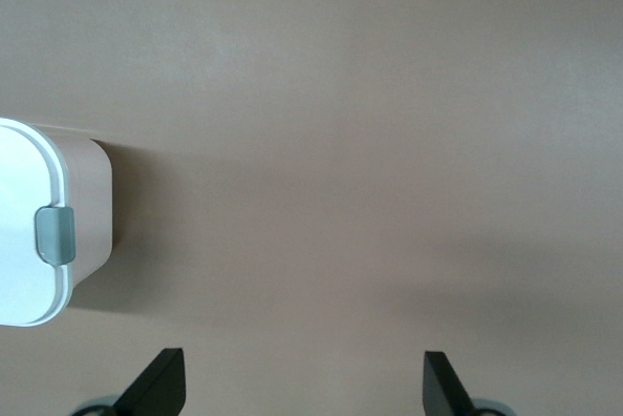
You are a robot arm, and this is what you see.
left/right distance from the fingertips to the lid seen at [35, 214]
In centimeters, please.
left 30.8 centimetres

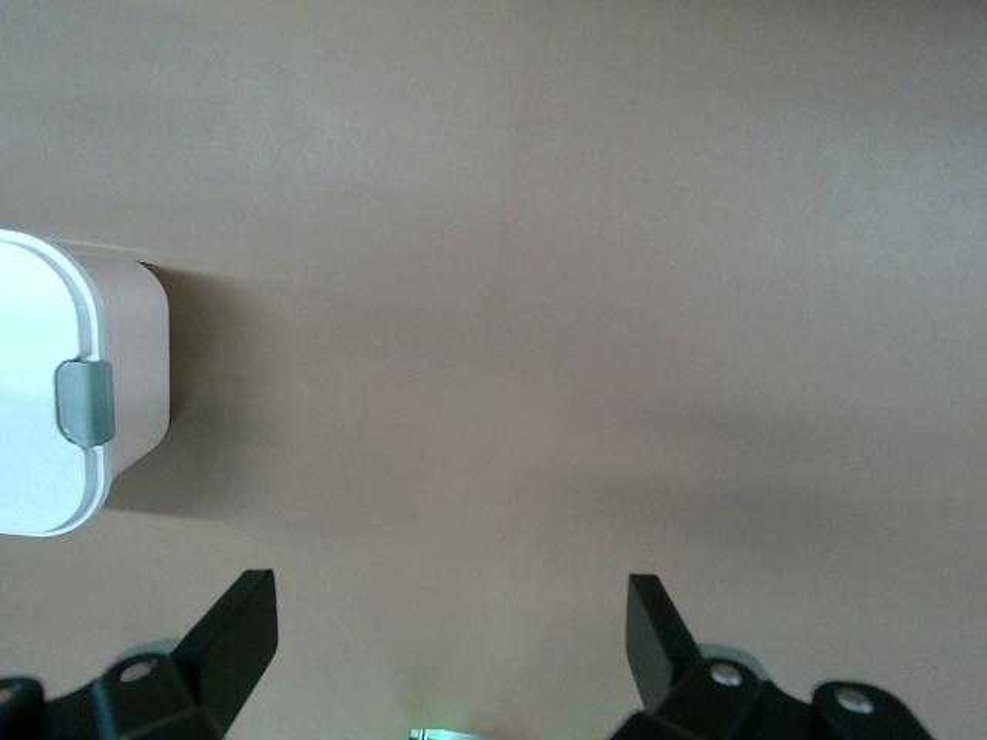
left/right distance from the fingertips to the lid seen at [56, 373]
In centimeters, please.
left 30.8 centimetres

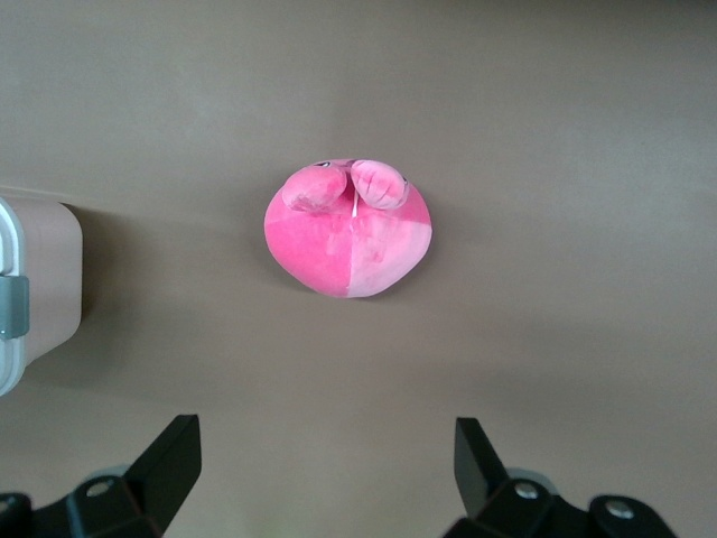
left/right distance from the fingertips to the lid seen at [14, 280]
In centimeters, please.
left 33.6 centimetres

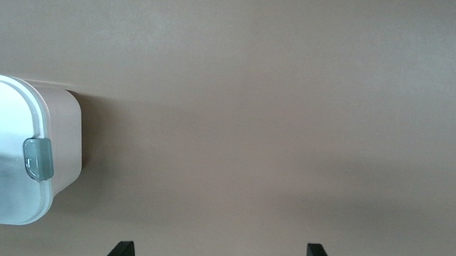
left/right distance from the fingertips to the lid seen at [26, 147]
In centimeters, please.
left 30.8 centimetres

